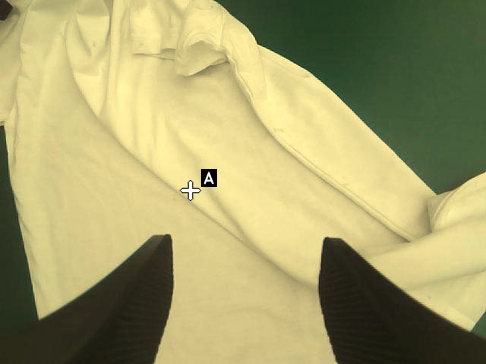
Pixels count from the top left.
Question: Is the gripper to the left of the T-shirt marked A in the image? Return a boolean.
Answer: False

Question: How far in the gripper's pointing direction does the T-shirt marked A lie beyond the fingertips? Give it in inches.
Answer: 9in.

